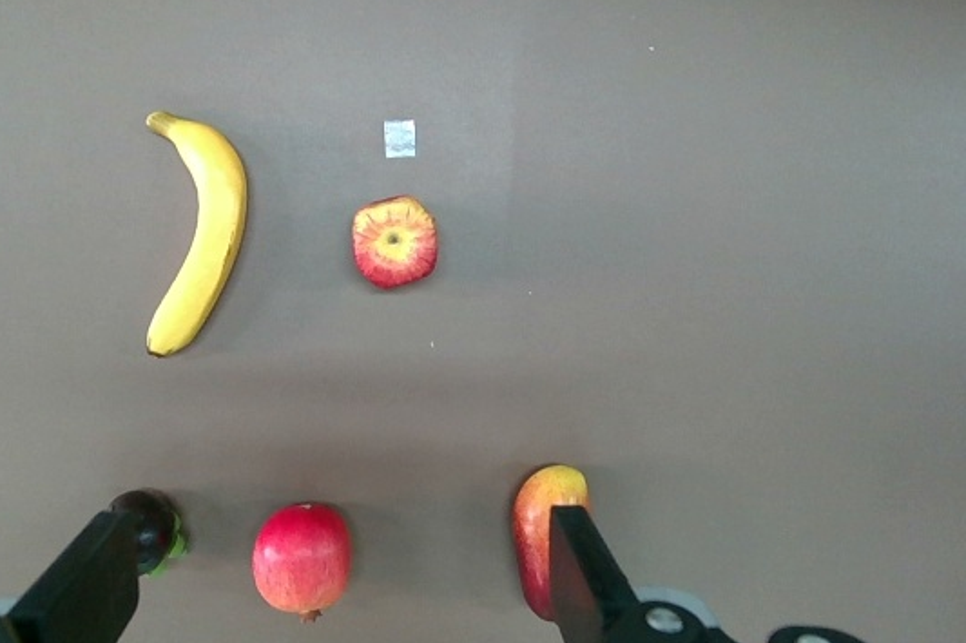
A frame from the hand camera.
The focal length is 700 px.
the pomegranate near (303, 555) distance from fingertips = 38.5 cm
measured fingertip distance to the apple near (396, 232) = 35.4 cm
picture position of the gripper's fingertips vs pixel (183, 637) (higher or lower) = higher
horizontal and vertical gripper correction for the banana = left by 12.5 cm, then up by 10.1 cm
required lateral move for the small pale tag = right
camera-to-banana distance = 53.4 cm
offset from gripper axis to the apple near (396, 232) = right by 1.3 cm, then up by 5.1 cm
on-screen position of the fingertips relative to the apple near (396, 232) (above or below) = below
